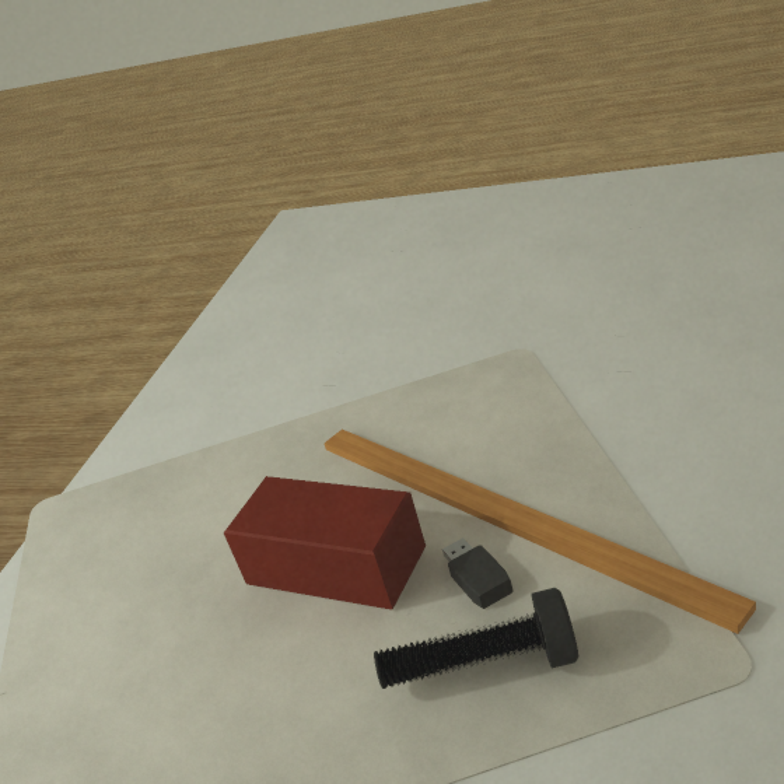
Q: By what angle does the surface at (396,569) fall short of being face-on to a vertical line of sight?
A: Around 90 deg
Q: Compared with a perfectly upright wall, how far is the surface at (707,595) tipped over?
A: Around 90 deg
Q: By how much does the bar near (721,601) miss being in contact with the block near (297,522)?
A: Around 1.2 in
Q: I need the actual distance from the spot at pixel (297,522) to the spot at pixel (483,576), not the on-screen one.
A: Around 3.5 in
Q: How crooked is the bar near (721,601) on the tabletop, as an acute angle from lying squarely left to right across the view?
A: Around 44 deg
